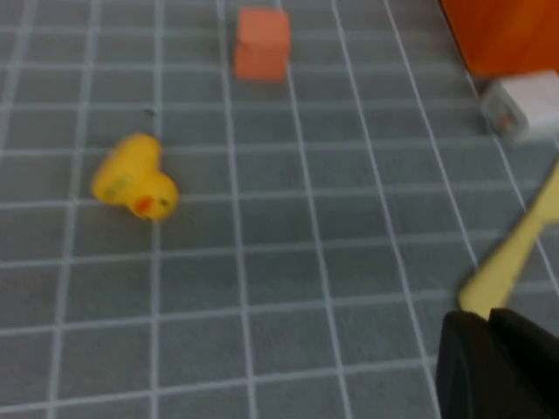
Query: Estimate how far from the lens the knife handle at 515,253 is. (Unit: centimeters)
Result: The knife handle at 515,253 sits about 34.0 cm away.
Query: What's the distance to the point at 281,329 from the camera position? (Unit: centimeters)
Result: Close to 29.9 cm.
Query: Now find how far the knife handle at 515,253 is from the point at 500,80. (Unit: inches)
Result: Just about 5.3 in.
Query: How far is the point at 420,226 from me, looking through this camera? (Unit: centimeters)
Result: The camera is 34.7 cm from the point at 420,226.
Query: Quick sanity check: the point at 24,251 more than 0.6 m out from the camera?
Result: no
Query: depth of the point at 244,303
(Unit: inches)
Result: The point at 244,303 sits about 12.0 in away.
